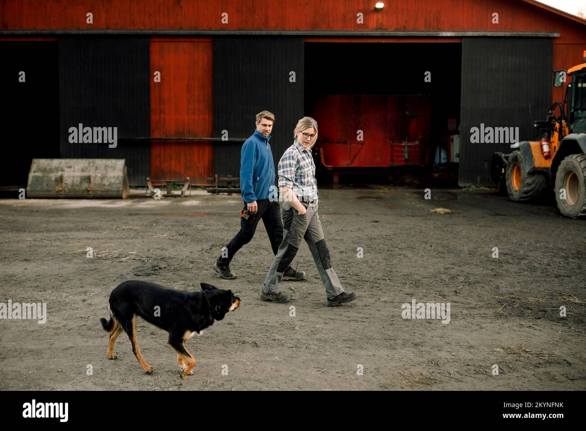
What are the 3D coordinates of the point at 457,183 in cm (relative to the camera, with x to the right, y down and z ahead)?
(577, -111, 2183)

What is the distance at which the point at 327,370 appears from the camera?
4555mm

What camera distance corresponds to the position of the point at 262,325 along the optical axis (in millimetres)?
5703

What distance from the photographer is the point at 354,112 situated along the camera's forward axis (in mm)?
22234

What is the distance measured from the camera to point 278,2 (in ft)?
63.9

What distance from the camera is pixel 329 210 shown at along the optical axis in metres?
14.8

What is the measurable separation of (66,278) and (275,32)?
45.5 feet

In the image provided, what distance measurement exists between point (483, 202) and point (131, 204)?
29.9 feet

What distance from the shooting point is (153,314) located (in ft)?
14.8

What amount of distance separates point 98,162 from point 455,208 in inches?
386

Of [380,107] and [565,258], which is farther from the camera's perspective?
[380,107]

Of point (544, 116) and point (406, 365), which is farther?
point (544, 116)

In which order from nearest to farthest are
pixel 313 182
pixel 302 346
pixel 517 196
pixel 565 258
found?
pixel 302 346, pixel 313 182, pixel 565 258, pixel 517 196

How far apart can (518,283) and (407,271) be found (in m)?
1.38

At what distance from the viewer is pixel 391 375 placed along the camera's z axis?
4465 millimetres

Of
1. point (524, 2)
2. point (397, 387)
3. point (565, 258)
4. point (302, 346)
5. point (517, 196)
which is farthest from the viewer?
point (524, 2)

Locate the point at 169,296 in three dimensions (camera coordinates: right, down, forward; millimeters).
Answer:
(-904, 595, 4559)

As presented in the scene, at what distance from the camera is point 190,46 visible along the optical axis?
19.7 metres

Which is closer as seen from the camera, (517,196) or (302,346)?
(302,346)

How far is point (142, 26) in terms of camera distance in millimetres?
19484

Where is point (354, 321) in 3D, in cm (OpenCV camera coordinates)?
(58, 100, 586)

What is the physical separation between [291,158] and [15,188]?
15.5m

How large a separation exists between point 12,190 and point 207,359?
50.7 feet
